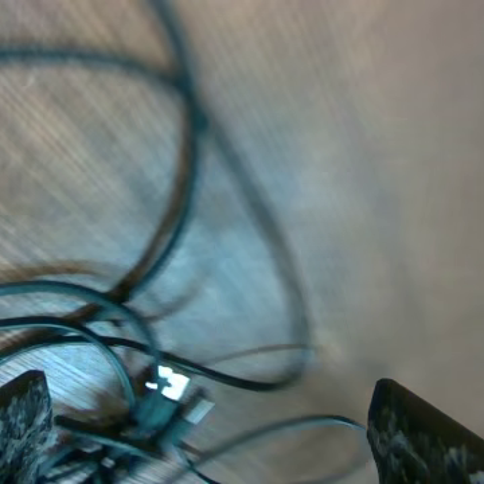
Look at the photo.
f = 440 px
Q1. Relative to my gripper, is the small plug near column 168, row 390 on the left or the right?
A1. Left

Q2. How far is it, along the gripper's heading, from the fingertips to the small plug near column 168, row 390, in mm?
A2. 74 mm

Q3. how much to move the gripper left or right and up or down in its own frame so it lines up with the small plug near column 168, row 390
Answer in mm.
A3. Left: 20 mm, then down: 71 mm

